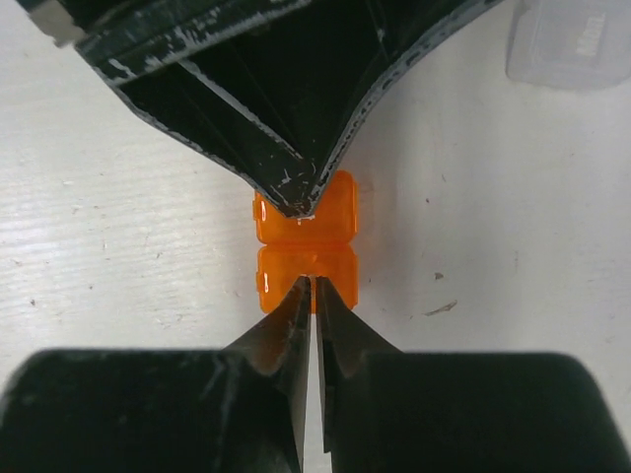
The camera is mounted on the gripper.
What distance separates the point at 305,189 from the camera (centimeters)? 12.9
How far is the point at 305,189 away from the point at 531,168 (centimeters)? 10.9
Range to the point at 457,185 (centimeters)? 17.1
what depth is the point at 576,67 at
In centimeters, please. 14.1
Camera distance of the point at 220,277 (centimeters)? 17.8
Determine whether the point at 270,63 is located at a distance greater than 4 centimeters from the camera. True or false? true
